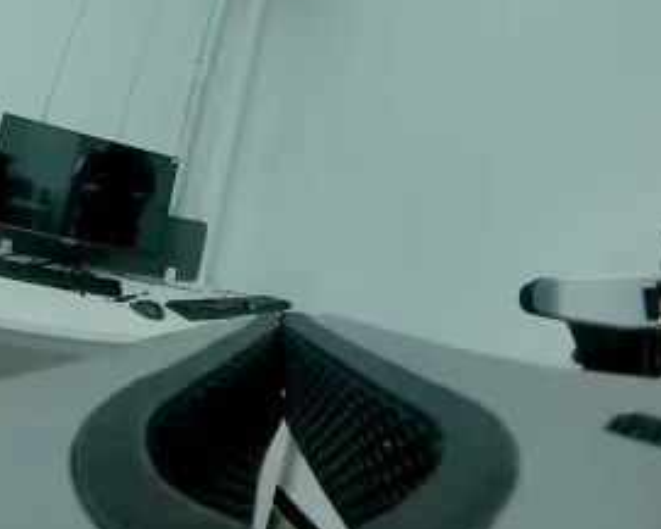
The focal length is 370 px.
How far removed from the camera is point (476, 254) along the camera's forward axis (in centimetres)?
90.7

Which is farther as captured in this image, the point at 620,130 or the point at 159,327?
the point at 159,327

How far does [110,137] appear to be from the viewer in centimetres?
123.3

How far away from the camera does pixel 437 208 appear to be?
99.4 cm

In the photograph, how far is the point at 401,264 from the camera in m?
1.08

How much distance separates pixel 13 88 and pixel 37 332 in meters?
0.99

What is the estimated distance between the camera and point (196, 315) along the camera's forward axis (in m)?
1.02

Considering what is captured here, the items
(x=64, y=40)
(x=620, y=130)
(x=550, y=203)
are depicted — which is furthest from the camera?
(x=64, y=40)

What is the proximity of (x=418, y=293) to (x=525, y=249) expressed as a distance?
12.43 inches

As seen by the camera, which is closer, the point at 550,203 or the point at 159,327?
the point at 550,203

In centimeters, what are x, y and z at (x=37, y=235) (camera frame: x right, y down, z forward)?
(-91.6, -3.7, 97.2)

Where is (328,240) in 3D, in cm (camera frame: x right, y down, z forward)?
(-0.8, -8.4, 131.8)

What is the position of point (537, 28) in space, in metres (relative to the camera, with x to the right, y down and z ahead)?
(0.549, -0.554, 0.747)

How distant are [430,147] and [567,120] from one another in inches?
15.05

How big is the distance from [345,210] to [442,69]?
560 millimetres

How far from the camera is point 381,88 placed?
1154 millimetres

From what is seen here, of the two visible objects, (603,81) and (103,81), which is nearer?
(603,81)

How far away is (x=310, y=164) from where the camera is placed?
1413 mm

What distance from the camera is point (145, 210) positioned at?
116.6 centimetres

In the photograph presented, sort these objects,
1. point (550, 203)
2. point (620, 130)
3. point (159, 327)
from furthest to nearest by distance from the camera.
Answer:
1. point (159, 327)
2. point (550, 203)
3. point (620, 130)

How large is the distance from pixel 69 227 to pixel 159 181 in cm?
34.2

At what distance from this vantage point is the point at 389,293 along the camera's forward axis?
1109mm

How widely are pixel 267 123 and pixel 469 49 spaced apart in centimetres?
104.6
